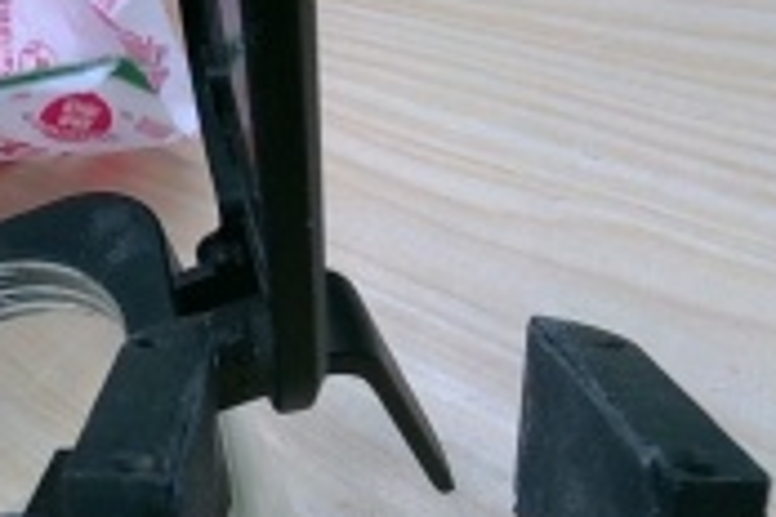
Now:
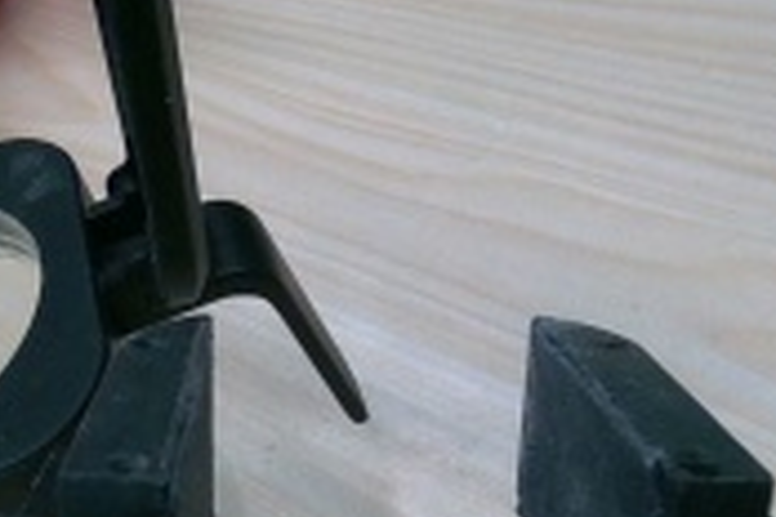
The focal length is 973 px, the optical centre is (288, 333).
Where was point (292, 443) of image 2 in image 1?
[366, 501]
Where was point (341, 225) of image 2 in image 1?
[417, 265]
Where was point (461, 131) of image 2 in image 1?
[544, 168]
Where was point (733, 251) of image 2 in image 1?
out of view
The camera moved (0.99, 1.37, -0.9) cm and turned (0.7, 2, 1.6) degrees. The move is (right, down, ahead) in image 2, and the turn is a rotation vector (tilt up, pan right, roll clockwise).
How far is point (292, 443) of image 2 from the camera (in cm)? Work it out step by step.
In image 1: (366, 501)
Lens distortion: small
Without the rotation = (366, 501) rotated by (-0.7, -2, -1.6) degrees = (337, 511)
Parallax in y = 511 − 443 = 68 px
Pixels from centre = 511 − 333 = 178 px
Depth = (focal length × move down − pixels from centre × move ahead) ÷ parallax = (973 × 1.37 − 178 × (-0.9)) ÷ 68 = (1333.01 − (-160.2)) ÷ 68 = 1493.21 ÷ 68 = 22.0 cm
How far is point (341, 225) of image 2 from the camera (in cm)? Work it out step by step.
In image 1: (417, 265)
Lens distortion: small
Without the rotation = (417, 265) rotated by (-0.7, -2, -1.6) degrees = (381, 274)
Parallax in y = 274 − 225 = 49 px
Pixels from centre = 274 − 333 = -59 px
Depth = (focal length × move down − pixels from centre × move ahead) ÷ parallax = (973 × 1.37 − (-59) × (-0.9)) ÷ 49 = (1333.01 − 53.1) ÷ 49 = 1279.91 ÷ 49 = 26.1 cm
